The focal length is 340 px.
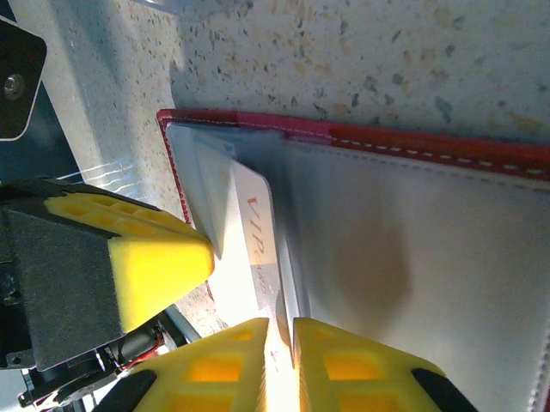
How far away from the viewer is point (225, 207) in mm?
111

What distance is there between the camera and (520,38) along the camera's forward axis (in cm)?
4.4

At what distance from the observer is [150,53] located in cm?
14.1

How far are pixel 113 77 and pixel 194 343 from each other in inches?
7.16

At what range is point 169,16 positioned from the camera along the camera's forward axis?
0.116 metres

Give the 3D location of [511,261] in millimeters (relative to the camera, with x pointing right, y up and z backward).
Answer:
(38, -8, -54)

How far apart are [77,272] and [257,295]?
0.196ft

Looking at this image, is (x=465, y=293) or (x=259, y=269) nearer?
(x=465, y=293)

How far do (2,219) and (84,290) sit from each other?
0.109 ft

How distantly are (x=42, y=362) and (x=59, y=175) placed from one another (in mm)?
593

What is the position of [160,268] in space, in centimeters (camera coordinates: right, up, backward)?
(-4.1, -2.1, -12.0)

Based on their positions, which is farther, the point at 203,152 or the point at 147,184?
the point at 147,184

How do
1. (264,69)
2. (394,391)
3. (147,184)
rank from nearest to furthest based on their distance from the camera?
(394,391) < (264,69) < (147,184)

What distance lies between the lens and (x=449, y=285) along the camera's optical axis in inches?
2.51

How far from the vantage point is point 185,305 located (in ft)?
0.948

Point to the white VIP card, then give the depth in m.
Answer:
(259, 227), 0.095 m

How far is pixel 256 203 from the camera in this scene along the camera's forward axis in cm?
9.1

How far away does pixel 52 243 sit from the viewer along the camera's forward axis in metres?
0.107
